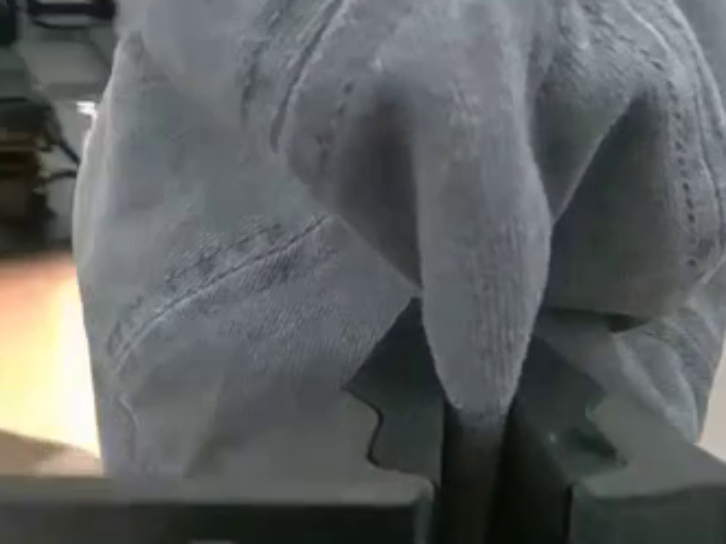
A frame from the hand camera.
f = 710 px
Which is nearer in depth, the point at (198, 336) or the point at (373, 16)?
Answer:
The point at (373, 16)
Is the point at (33, 240) nearer to the point the photo was taken from than the point at (606, 60)? (yes/no)
Answer:
No
distance camera the cloth at pixel (420, 202)
(in meters) Round it.
Answer:
0.08 meters
